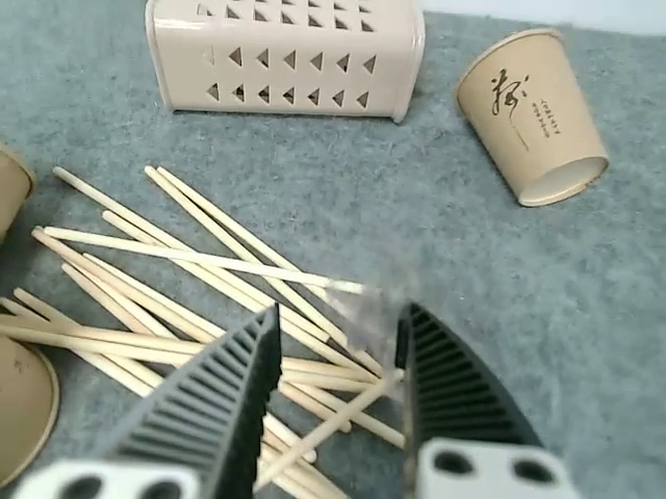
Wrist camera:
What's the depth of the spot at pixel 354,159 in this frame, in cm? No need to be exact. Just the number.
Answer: 30
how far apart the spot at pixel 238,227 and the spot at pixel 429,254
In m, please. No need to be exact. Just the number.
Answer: 0.11
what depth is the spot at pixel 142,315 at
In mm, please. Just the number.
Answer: 233
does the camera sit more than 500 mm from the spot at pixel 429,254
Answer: No
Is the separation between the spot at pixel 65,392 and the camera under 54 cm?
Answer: Yes
